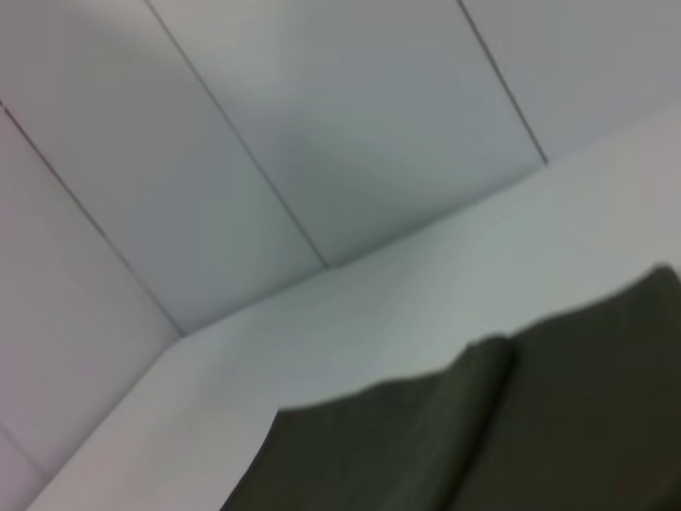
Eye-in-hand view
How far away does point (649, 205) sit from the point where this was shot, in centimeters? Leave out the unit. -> 63.1
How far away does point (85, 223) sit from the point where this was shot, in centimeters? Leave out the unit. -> 119.4
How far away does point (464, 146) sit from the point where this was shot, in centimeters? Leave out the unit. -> 93.1
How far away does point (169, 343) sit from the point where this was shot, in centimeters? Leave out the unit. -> 127.9
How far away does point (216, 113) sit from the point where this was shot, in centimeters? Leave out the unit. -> 102.6
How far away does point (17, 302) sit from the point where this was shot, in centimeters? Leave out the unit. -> 106.4
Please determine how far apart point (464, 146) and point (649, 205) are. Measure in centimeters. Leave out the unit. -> 34.0
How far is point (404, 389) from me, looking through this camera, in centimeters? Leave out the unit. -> 58.9
